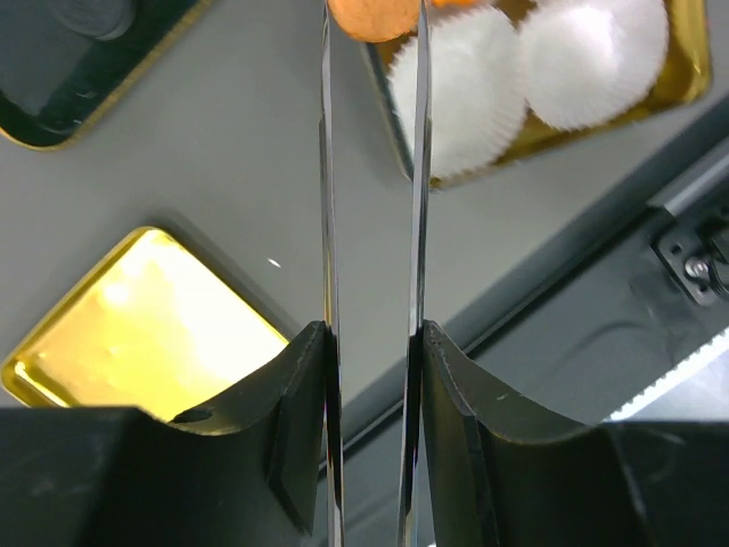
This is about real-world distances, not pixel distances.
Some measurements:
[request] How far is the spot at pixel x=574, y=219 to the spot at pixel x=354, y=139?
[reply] 0.17 metres
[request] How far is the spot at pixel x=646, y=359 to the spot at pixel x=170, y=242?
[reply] 0.37 metres
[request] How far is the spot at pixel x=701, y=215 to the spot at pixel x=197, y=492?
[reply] 0.37 metres
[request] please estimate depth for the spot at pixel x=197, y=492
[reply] 0.05 metres
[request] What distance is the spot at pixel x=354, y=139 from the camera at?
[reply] 0.29 metres
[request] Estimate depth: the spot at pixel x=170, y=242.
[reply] 0.30 metres
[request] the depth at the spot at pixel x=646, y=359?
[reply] 0.34 metres
